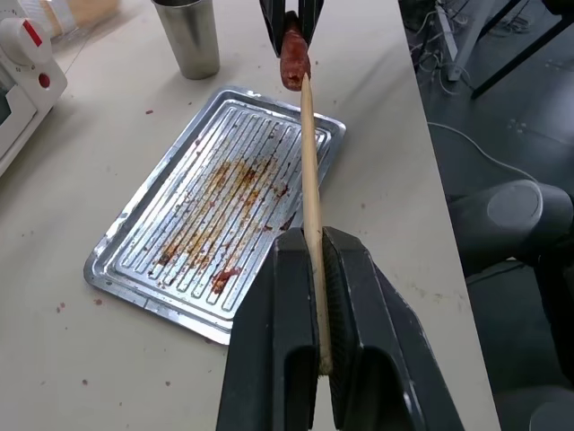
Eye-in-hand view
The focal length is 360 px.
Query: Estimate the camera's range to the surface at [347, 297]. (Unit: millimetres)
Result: 67 millimetres
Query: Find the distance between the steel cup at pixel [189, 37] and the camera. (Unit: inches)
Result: 13.6 inches
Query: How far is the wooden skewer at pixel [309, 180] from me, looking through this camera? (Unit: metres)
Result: 0.118 metres
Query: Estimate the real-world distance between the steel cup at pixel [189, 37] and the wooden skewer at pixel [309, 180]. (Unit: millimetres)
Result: 297 millimetres
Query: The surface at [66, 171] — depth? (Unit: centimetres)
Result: 31.9 centimetres
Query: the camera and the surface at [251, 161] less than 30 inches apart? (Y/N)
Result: Y
